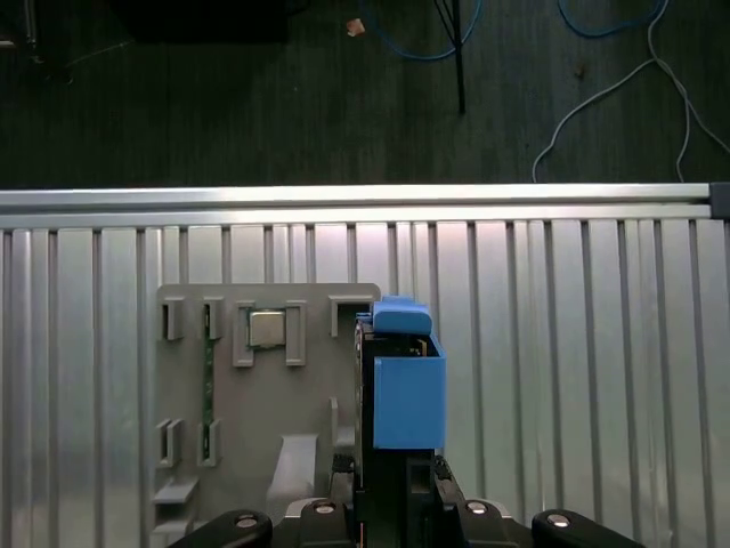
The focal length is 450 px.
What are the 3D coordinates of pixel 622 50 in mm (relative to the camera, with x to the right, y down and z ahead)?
(766, -681, 1330)

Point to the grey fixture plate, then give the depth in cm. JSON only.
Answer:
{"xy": [262, 387], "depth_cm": 41.3}

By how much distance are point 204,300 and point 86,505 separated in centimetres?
21.8

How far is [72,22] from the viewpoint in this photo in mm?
1192

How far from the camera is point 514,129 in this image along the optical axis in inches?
50.56

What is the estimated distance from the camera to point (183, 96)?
1.204m

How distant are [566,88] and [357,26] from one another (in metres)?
0.629

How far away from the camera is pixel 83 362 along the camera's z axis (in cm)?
40.9

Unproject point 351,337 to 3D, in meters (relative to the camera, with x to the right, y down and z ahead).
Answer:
(-0.013, 0.054, 0.423)

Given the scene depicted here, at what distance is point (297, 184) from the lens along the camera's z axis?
3.995 feet

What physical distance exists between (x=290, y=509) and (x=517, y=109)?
137.4 cm

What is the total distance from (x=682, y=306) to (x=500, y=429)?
229 mm

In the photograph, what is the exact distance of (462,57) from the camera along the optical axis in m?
1.278

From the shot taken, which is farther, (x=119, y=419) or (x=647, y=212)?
(x=647, y=212)

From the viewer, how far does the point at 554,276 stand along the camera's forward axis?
0.450 meters

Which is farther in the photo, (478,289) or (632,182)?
(632,182)

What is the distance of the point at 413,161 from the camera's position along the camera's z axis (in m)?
1.248

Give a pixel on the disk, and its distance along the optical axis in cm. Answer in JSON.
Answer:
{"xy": [406, 387], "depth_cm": 11.9}

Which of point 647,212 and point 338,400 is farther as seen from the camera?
point 647,212
